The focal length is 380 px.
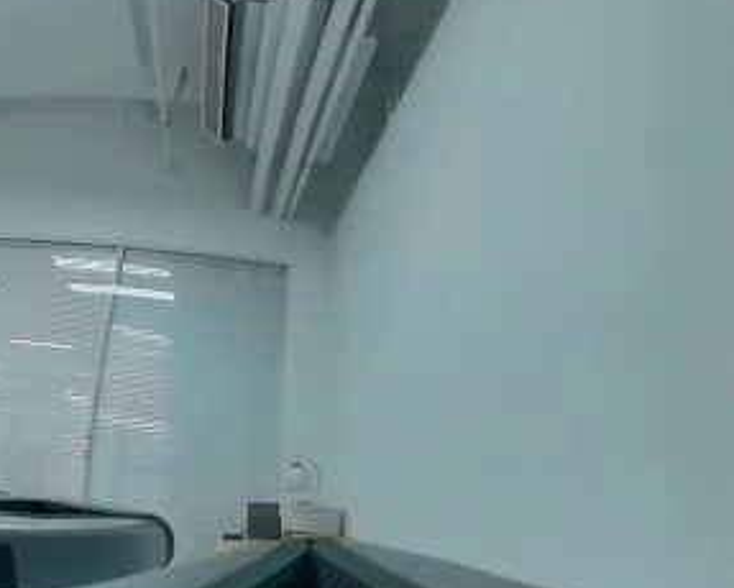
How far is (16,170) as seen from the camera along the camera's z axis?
210.5 cm

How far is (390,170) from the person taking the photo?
1.80 metres

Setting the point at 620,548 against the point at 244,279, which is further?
the point at 244,279

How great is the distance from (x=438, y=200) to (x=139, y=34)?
7.414 ft

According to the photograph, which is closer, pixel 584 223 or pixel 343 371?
pixel 584 223

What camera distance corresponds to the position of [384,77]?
205.7cm

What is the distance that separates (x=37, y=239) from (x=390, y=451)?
8.183ft

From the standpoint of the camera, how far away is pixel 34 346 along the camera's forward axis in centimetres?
176.0

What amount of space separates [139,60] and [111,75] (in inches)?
10.12

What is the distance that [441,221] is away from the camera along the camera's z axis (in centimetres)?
126.9

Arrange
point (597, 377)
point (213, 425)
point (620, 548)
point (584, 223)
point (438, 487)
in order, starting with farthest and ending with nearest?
1. point (213, 425)
2. point (438, 487)
3. point (584, 223)
4. point (597, 377)
5. point (620, 548)

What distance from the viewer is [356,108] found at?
2.33 metres

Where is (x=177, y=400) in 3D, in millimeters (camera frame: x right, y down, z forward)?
(-1060, 585, 1945)

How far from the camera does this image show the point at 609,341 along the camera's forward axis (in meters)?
0.62

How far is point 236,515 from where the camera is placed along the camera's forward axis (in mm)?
1781

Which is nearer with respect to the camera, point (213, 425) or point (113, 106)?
point (213, 425)

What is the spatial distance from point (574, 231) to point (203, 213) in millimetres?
2343

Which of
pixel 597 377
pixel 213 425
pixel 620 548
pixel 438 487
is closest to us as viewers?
pixel 620 548

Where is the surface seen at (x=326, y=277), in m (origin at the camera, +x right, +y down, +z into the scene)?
(-0.270, -0.113, 2.568)

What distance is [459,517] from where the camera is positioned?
89.4cm

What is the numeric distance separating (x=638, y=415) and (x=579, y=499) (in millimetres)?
189

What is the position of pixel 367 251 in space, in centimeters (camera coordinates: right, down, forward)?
(0.2, -21.3, 195.1)

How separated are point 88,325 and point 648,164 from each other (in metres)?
2.53
